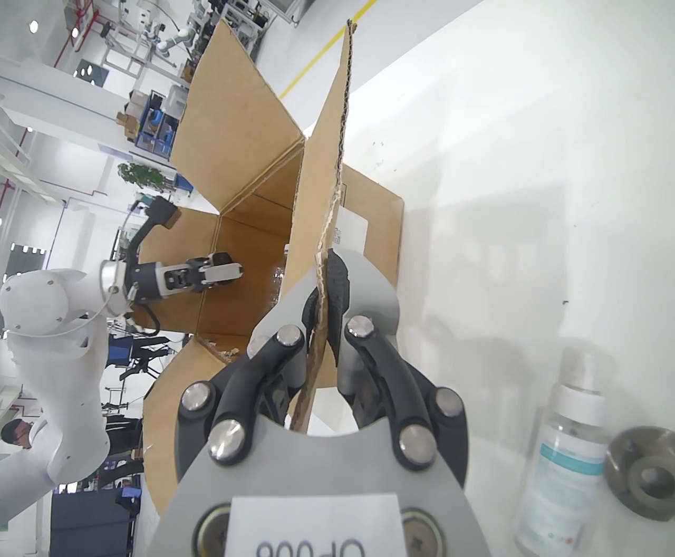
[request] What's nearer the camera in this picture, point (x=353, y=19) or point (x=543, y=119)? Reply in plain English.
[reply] Comparing point (x=353, y=19) with point (x=543, y=119), the nearer to the camera is point (x=543, y=119).
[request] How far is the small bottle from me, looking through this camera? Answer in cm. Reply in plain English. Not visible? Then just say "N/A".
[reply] The small bottle sits 14.2 centimetres from the camera.
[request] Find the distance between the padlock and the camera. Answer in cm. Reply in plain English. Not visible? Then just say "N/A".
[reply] N/A
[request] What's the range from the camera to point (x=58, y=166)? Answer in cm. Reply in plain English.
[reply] Point (x=58, y=166) is at a depth of 521.0 centimetres.
